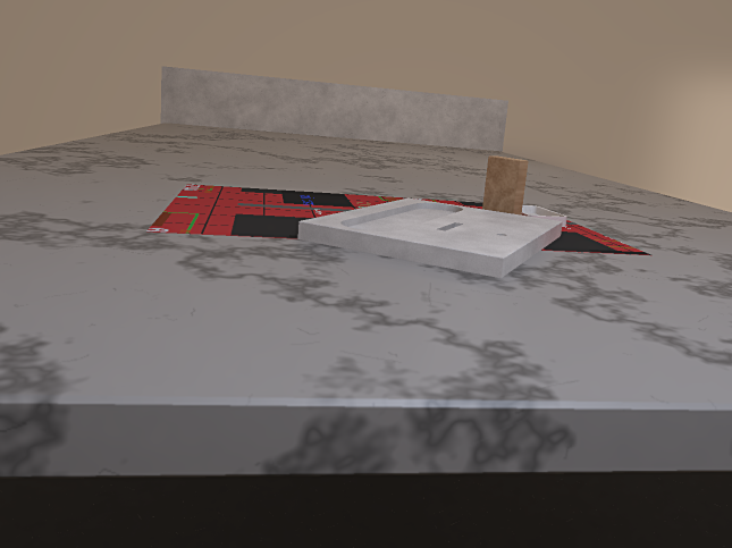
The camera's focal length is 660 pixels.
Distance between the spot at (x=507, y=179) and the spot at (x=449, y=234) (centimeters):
15.9
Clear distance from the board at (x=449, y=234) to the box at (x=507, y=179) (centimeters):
0.4
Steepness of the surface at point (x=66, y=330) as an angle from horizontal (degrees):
0
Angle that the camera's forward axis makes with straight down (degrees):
75
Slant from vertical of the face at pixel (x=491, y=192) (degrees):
0
